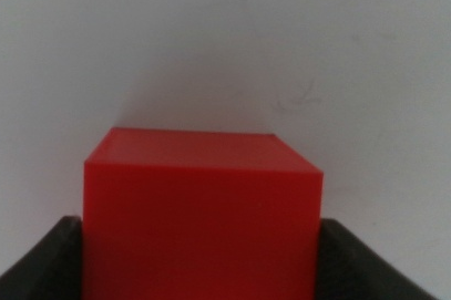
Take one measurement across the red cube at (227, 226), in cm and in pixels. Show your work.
Physical span ≈ 5.2 cm
Endpoints: (83, 224), (318, 228)
Span in the image = √((318 − 83)² + (228 − 224)²) = 235 px
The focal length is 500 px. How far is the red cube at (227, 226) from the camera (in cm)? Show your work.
Depth = focal length × physical span ÷ span in the image = 500 × 5.2 ÷ 235 = 11.1 cm
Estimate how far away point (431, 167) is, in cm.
16.4
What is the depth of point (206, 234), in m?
0.109
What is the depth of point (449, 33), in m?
0.159
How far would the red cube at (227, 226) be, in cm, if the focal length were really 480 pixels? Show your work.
Depth = focal length × physical span ÷ span in the image = 480 × 5.2 ÷ 235 = 10.6 cm
